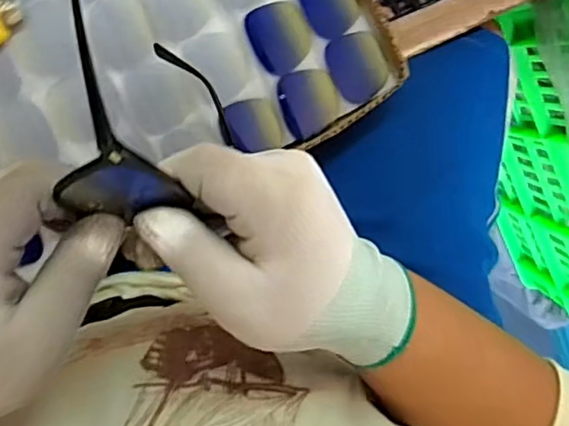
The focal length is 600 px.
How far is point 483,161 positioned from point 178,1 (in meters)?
0.274

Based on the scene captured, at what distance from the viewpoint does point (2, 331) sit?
0.792ft

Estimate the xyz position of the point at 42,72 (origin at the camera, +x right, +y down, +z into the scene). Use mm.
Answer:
(-172, -100, 406)

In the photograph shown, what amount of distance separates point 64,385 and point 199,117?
19.4 cm

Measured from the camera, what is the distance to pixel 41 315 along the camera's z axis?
251 millimetres

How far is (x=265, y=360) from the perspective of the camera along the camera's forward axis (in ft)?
1.168

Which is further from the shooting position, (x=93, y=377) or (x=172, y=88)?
(x=172, y=88)

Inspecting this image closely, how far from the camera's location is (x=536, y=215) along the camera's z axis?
32.61 inches

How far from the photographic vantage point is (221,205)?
0.252m

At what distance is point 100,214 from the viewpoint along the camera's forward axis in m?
0.258

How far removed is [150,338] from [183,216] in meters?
0.124

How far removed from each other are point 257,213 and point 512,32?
1.692 ft

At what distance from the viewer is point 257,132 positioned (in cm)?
43.7

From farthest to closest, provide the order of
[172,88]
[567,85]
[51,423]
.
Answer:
[567,85] → [172,88] → [51,423]

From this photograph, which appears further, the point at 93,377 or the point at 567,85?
the point at 567,85

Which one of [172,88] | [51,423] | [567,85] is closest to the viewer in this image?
[51,423]

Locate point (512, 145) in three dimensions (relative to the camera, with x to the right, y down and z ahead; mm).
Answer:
(299, -94, 814)

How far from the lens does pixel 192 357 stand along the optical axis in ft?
1.139

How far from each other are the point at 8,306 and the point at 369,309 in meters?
0.157

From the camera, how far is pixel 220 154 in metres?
0.249

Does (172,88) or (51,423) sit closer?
(51,423)

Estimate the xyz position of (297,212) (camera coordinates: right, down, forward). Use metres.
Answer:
(0.005, -0.002, 0.255)

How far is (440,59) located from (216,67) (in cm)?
18.9
